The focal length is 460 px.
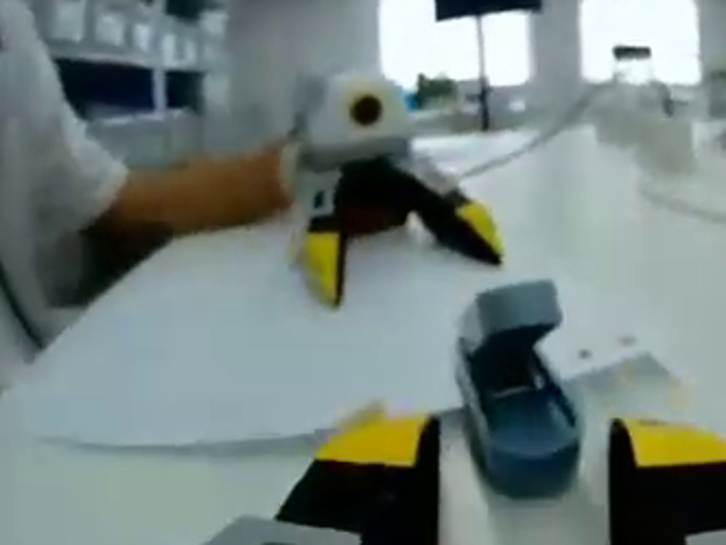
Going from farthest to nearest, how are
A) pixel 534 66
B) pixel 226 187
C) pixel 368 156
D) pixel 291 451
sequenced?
pixel 534 66 > pixel 226 187 > pixel 368 156 > pixel 291 451

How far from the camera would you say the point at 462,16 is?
80.42 inches

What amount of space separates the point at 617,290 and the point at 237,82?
15.944ft

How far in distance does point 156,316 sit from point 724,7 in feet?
19.142

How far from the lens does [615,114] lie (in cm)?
63.7

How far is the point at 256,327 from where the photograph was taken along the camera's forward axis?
0.807ft

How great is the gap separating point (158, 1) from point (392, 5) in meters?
2.687

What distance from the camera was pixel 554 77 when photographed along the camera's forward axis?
3995mm

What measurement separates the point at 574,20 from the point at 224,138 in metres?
3.560

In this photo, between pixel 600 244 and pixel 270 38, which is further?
pixel 270 38

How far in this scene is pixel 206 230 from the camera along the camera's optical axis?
1.541 feet

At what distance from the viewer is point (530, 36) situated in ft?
12.915

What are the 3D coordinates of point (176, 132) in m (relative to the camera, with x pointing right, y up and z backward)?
(-1.096, 0.712, -2.392)

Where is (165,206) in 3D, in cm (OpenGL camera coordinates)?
(-21.1, 5.9, -45.3)

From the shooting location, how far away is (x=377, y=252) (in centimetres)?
33.5

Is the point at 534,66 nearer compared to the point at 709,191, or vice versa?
the point at 709,191

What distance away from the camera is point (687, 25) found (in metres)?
3.561
